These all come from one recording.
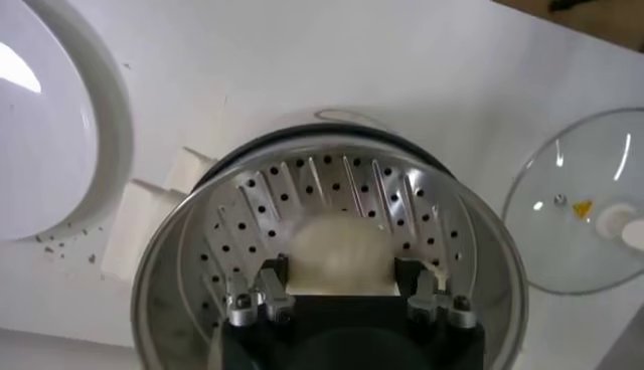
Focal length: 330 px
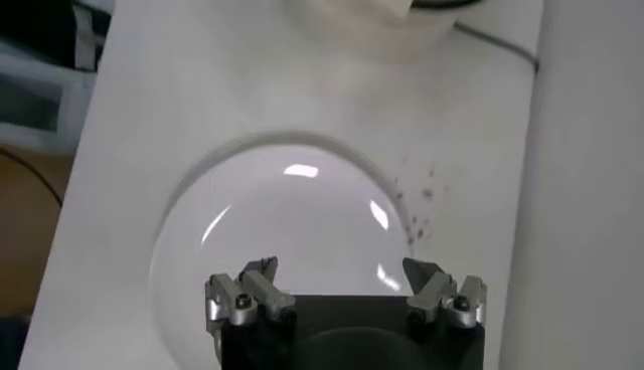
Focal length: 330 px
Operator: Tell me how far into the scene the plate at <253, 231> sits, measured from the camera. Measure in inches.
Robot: 16.3
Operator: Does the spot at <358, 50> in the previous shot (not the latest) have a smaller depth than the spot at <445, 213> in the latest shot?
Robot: Yes
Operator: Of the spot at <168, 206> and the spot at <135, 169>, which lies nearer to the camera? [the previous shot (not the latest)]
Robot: spot at <168, 206>
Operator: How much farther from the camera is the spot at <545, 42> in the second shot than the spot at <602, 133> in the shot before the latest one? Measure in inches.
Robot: 3.2
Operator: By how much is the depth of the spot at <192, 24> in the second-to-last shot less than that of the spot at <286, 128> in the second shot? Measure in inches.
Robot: 2.8
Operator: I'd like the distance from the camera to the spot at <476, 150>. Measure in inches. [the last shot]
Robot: 19.2
